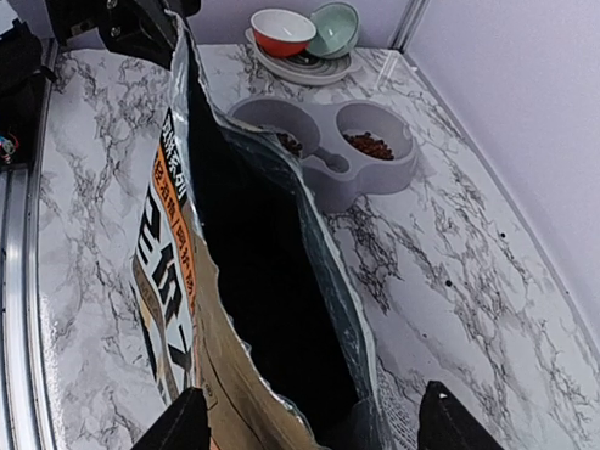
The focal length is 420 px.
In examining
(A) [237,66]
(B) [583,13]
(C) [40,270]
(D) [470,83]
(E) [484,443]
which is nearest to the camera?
(E) [484,443]

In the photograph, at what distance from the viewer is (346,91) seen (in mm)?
722

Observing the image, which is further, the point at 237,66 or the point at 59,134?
the point at 237,66

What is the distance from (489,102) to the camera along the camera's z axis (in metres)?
0.71

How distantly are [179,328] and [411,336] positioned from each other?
1.132 ft

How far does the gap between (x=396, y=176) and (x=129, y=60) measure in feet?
1.58

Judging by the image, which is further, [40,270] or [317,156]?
[317,156]

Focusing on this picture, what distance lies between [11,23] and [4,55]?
1.62 inches

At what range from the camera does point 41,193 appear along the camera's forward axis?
45.6 centimetres

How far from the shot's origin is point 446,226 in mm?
592

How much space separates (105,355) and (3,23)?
0.40m

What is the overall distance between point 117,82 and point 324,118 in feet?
1.11

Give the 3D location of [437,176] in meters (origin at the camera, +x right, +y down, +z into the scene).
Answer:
(0.222, -0.076, 0.651)

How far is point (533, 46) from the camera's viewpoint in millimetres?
592

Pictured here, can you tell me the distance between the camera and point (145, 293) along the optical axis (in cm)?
25.4

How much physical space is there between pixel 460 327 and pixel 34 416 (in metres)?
0.49

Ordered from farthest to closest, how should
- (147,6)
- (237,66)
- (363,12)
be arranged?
(363,12)
(237,66)
(147,6)

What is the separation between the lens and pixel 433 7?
79.2 centimetres

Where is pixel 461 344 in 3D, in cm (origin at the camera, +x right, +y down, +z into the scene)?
(20.1, 15.2, 48.6)

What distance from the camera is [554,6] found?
20.98 inches

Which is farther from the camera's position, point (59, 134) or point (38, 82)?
point (38, 82)

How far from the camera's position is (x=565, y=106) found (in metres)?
0.56

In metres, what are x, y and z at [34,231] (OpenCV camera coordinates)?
(-0.313, 0.012, 0.429)
